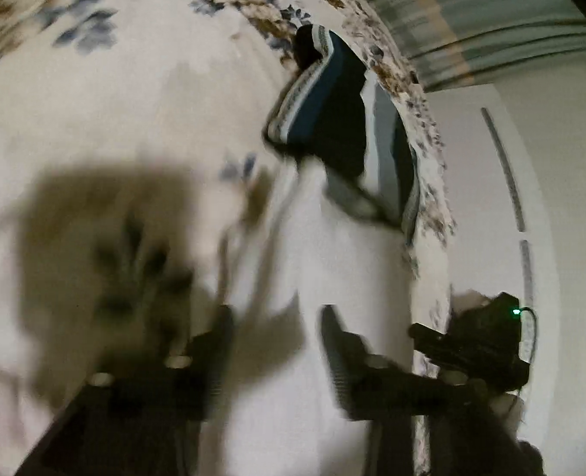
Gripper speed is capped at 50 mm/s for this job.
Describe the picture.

A black gripper is over a bed with a flower-patterned sheet, a pale cloth and a folded striped cloth, with another black robotic device at the right.

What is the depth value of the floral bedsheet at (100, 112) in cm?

Approximately 11.0 centimetres

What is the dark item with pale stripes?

A folded striped cloth

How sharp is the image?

It is rather soft, with the lower part noticeably blurred.

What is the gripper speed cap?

50 mm/s

